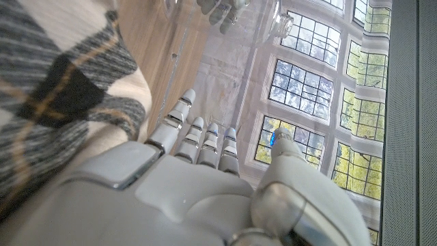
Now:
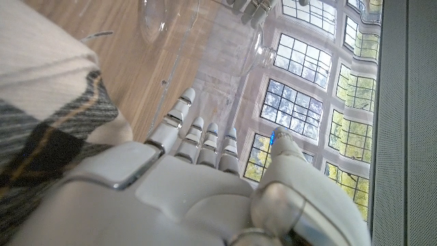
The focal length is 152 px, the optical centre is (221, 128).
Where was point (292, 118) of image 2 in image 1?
[302, 99]
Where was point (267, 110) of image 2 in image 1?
[275, 91]
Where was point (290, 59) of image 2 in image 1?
[298, 38]
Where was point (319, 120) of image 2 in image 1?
[329, 100]
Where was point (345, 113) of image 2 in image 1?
[356, 92]
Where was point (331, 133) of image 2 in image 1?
[342, 113]
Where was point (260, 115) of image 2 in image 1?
[268, 97]
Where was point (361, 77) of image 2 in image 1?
[372, 54]
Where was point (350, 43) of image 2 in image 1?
[360, 18]
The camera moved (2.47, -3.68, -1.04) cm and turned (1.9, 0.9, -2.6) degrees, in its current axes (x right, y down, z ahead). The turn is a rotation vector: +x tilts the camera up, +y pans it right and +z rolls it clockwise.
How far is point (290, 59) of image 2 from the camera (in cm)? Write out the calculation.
Same point in image 1: (298, 38)
Lens distortion: small, but non-square pixels can throw off triangulation
Depth by eye ~ 68.0 cm
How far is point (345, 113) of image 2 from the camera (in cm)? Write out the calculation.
Same point in image 1: (356, 92)
Lens distortion: small
Corrected for the turn = (356, 92) rotated by (-1.9, -0.9, 2.6) degrees = (352, 104)
Disparity in y = 104 - 113 = -9 px, too small to triangulate
Depth by eye ~ 74.0 cm
